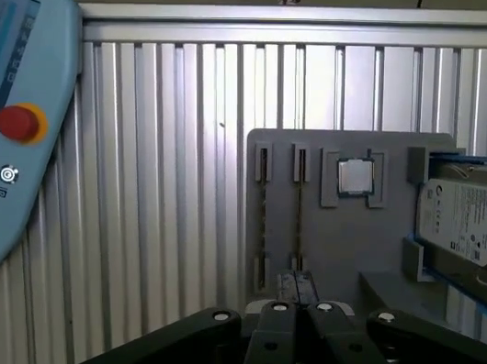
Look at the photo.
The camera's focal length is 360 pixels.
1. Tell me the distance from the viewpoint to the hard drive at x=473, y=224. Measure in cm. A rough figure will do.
27
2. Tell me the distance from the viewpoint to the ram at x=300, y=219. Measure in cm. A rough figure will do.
36
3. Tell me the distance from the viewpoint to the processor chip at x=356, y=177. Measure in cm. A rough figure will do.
35
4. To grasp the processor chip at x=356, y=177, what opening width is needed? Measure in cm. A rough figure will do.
3
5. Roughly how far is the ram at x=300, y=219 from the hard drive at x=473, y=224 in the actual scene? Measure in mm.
152
